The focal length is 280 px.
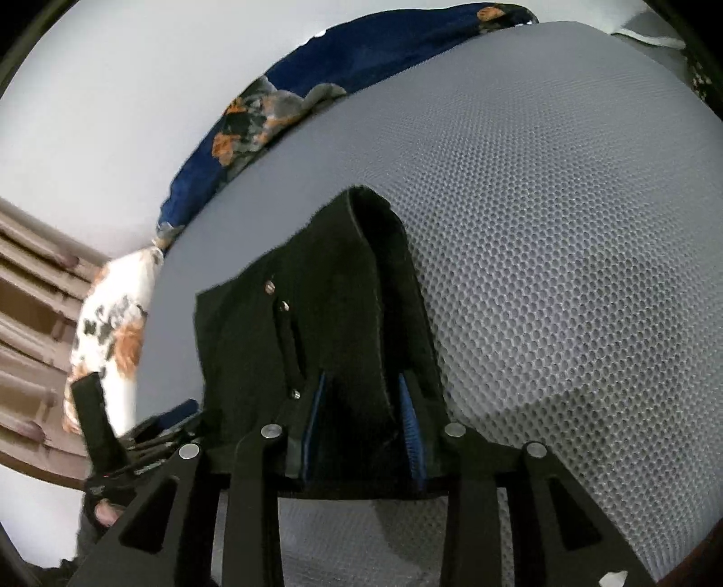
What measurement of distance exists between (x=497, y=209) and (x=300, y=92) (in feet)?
1.264

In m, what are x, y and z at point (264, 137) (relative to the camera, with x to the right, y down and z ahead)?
(-0.179, -0.312, 0.424)

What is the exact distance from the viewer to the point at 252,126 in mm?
406

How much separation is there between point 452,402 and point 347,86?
459 millimetres

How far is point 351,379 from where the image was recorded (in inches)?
5.56

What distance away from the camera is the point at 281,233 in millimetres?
304

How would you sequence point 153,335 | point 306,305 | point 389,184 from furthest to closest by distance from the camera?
point 153,335 > point 389,184 > point 306,305

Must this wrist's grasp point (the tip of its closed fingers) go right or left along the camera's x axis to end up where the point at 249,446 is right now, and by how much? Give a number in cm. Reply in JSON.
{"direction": "left", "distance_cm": 3.4}

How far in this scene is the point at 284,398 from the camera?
177 millimetres

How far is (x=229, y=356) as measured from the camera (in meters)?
0.229

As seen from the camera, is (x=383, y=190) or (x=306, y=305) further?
(x=383, y=190)

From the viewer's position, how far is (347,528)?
0.480 feet

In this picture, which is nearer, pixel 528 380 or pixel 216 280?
pixel 528 380

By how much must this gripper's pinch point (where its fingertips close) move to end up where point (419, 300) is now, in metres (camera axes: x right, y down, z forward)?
(0.034, -0.040, 0.035)

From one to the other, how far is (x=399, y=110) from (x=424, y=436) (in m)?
0.337

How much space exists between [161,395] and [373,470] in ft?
1.491

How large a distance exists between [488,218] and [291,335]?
0.156m

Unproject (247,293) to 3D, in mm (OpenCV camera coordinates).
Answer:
(-98, -11, 227)

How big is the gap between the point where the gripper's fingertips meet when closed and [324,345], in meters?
0.039

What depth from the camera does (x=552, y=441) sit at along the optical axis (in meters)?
0.105

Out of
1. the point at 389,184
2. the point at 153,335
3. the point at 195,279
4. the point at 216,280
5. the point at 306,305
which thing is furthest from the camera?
the point at 153,335

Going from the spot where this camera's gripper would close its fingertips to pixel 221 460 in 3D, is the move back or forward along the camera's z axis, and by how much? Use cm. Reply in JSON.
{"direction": "back", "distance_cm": 6.1}

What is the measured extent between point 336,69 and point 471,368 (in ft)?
1.469

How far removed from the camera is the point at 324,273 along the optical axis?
168 mm

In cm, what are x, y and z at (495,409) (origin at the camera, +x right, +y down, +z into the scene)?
(7.2, 5.6, 13.0)

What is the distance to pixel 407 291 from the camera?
0.165m

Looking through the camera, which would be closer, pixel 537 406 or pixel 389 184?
pixel 537 406
